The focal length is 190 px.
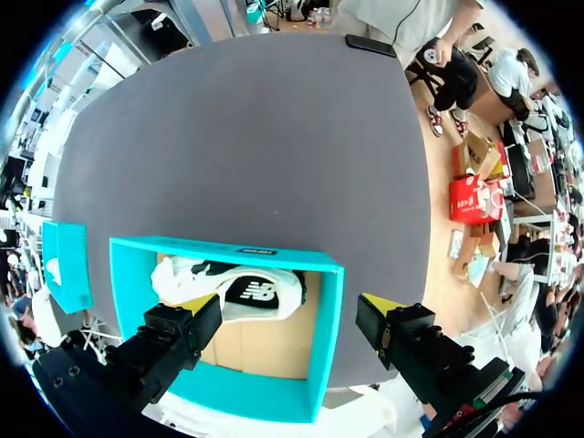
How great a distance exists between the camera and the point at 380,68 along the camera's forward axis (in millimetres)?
357

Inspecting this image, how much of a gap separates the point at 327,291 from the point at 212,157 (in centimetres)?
33.5

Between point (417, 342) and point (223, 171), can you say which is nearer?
point (417, 342)

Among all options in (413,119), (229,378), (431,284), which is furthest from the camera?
(431,284)

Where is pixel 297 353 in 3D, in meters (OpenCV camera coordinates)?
(0.015, 0.265, 0.329)

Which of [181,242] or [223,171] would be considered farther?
[223,171]

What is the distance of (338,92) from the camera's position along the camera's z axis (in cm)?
35.8

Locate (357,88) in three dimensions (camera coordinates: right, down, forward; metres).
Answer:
(0.159, -0.322, 0.357)

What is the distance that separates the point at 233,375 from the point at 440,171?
1595 mm

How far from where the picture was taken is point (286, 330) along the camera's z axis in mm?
334

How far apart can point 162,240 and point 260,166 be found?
0.229 metres

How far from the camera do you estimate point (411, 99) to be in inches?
13.79

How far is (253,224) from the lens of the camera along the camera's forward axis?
351mm

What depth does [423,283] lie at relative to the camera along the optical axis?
1.085 ft

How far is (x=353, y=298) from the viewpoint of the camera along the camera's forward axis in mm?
337

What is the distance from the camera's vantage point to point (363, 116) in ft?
1.157

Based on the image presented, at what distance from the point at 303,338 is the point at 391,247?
0.248 m

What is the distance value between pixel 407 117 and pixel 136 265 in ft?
2.227

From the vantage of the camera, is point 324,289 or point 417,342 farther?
point 324,289

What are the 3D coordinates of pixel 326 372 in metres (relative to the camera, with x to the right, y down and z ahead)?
(0.047, 0.197, 0.196)

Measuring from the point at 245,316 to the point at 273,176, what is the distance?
24.7cm

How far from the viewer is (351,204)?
0.346 m

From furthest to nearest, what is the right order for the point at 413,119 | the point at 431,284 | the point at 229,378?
the point at 431,284 → the point at 413,119 → the point at 229,378
